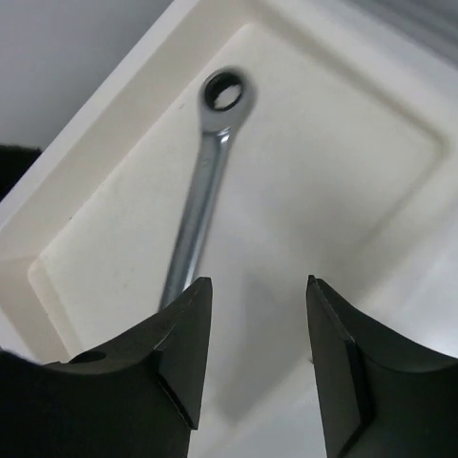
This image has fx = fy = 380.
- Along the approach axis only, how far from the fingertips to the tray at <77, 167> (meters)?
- Approx. 0.112 meters.
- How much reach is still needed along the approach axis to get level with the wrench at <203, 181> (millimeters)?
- About 98 millimeters.
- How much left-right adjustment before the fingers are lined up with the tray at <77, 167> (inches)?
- Approximately 4.7 inches left.
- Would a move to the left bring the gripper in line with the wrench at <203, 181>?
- Yes.
